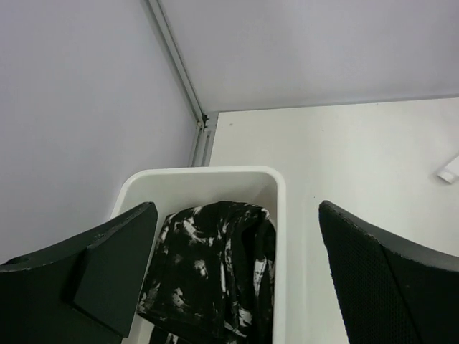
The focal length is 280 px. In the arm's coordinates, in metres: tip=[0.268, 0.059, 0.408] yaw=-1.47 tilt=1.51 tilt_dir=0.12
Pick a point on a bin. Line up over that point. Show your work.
Bin: pixel (176, 190)
Where the gripper would land: (273, 301)
Error right in the picture: about -0.166 m
Error up in the picture: about 0.202 m
Picture right, in the arm's axes = (cos(yaw), sin(yaw)) = (cos(-1.47), sin(-1.47)) = (0.101, -0.995)
Picture up, in the arm's axes = (-sin(yaw), cos(yaw)) = (0.995, 0.101)
Move = error right * picture right + error up * picture up = -0.166 * (0.101, -0.995) + 0.202 * (0.995, 0.101) = (0.184, 0.186) m
Goal = tip + move = (0.268, 0.059) + (0.184, 0.186) = (0.452, 0.245) m
Distance to move = sqrt(0.184^2 + 0.186^2) = 0.262 m
Lined up already (within 0.02 m)? 0.262 >= 0.02, so no
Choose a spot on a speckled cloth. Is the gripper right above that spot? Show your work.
Speckled cloth: pixel (208, 293)
Where the gripper would land: (273, 301)
Error right in the picture: about -0.106 m
Error up in the picture: about 0.032 m
Picture right, in the arm's axes = (cos(yaw), sin(yaw)) = (cos(-1.47), sin(-1.47)) = (0.101, -0.995)
Picture up, in the arm's axes = (-sin(yaw), cos(yaw)) = (0.995, 0.101)
Move = error right * picture right + error up * picture up = -0.106 * (0.101, -0.995) + 0.032 * (0.995, 0.101) = (0.021, 0.109) m
Goal = tip + move = (0.268, 0.059) + (0.021, 0.109) = (0.289, 0.168) m
Distance to move = sqrt(0.021^2 + 0.109^2) = 0.111 m
Lined up (within 0.02 m)? 0.111 >= 0.02, so no
